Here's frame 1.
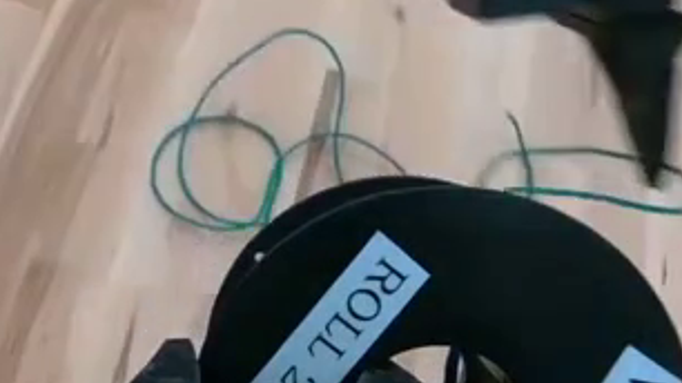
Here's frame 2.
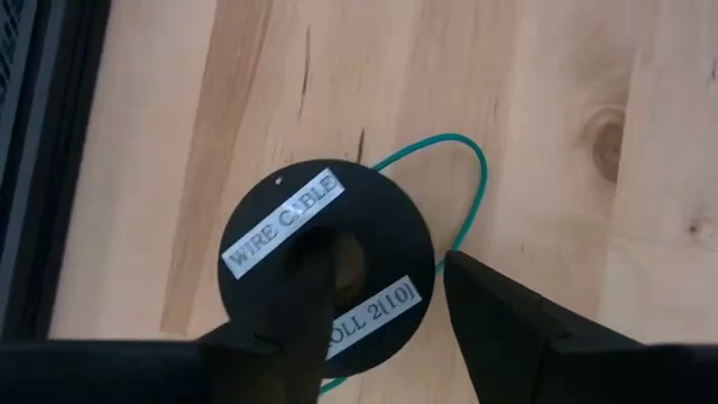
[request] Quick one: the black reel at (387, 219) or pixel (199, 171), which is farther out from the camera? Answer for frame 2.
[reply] Pixel (199, 171)
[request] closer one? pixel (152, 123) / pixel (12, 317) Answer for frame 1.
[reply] Pixel (12, 317)
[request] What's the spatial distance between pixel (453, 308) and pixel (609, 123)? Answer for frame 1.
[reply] ~17.2 inches
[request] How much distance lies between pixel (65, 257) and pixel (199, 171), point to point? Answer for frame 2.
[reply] ~2.8 inches
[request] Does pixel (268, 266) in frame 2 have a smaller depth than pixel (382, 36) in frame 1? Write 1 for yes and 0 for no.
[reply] 1
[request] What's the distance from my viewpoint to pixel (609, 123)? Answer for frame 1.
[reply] ~20.3 inches
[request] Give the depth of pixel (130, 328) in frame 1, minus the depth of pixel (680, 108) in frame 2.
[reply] 9.5 inches
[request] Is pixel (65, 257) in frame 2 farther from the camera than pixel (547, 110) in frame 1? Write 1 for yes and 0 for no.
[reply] 0
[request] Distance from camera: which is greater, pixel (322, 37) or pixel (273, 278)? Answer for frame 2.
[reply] Pixel (322, 37)
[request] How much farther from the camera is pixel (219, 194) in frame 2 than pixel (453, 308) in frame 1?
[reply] 1.6 inches
